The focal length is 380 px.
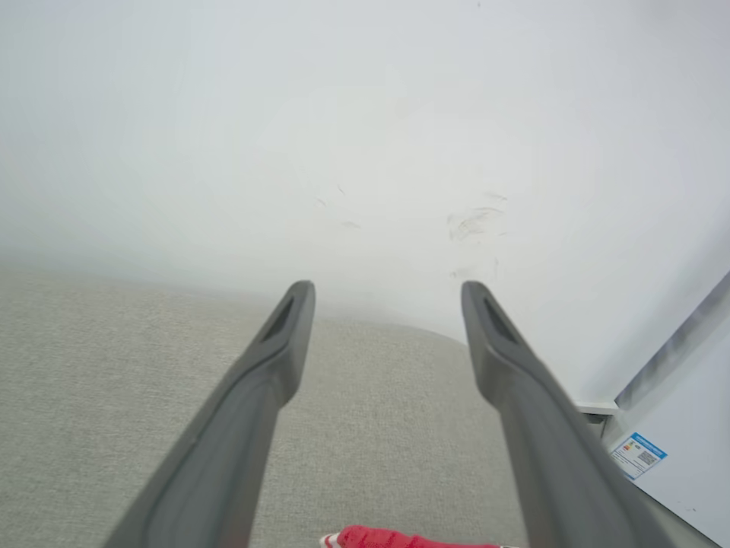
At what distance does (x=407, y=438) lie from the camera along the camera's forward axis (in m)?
0.36

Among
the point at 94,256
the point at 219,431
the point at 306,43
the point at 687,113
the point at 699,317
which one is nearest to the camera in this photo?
the point at 219,431

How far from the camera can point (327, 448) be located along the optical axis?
32.6cm

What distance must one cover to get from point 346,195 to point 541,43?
320 mm

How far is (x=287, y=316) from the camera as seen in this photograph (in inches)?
3.66

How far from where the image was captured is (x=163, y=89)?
46.2 centimetres

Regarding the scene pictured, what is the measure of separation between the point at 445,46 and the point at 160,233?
0.48 metres

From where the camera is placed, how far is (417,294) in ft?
2.13

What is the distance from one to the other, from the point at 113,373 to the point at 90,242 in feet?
1.08

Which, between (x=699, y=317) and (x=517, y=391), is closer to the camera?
(x=517, y=391)

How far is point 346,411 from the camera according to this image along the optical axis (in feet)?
1.19

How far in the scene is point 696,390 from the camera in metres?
0.63

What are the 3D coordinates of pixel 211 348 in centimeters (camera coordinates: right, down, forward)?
(-15.8, 7.7, 39.0)

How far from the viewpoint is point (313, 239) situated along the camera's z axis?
58.3 centimetres

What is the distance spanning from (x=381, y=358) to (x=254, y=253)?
0.913 feet

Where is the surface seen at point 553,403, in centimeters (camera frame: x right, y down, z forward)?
(3.5, 2.4, 6.8)

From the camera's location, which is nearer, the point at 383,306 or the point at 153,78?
the point at 153,78

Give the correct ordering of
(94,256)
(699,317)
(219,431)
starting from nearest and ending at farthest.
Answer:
1. (219,431)
2. (94,256)
3. (699,317)

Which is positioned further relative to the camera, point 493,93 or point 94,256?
point 94,256

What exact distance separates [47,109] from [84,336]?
1.026ft

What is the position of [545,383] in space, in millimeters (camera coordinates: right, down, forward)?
(36, 22, 72)

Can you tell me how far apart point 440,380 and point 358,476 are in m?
0.17

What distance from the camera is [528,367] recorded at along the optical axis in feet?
0.24
